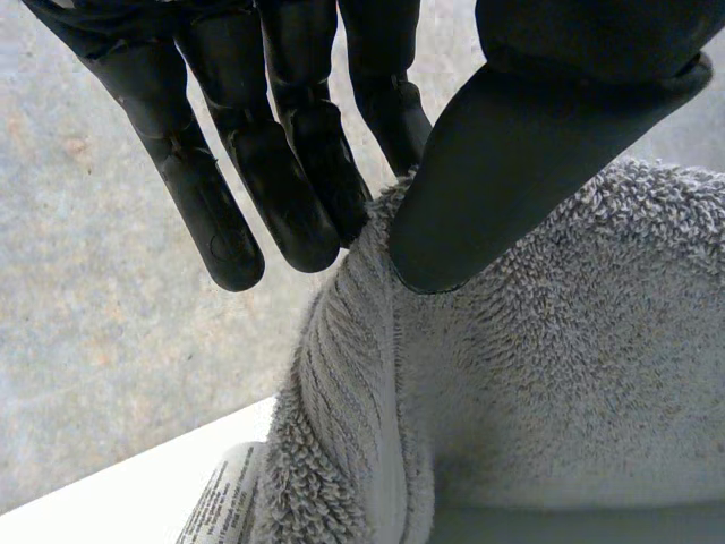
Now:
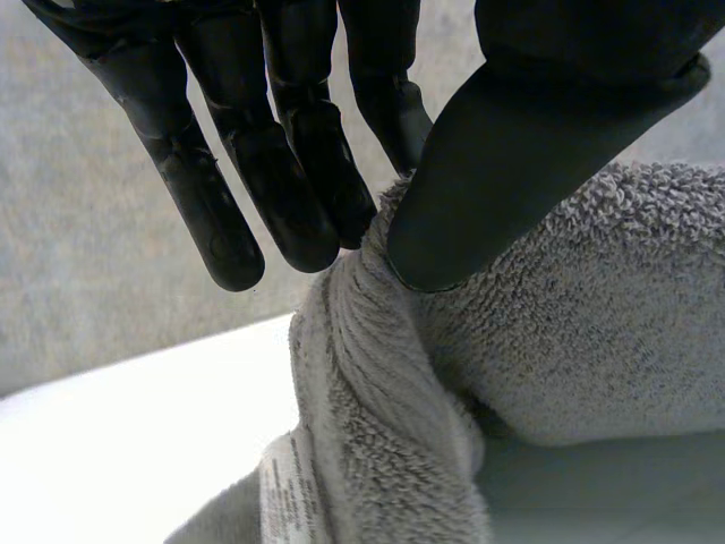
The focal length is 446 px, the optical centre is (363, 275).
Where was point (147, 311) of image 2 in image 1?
[98, 422]
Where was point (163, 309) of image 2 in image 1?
[116, 418]
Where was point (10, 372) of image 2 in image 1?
out of view
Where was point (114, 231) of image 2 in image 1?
[55, 341]
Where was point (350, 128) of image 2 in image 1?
hidden
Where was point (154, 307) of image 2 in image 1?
[105, 417]
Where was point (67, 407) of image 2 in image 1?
out of view
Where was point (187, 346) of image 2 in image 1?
[145, 456]
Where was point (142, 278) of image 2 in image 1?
[89, 387]
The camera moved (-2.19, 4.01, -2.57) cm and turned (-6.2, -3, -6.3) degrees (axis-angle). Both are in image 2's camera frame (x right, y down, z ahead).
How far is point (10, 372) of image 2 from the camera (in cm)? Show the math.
Match in image 1: out of view, so can't triangulate
Estimated depth ≈ 59.2 cm
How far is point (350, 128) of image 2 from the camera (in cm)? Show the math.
Match in image 1: hidden, so can't triangulate
Estimated depth ≈ 68.9 cm
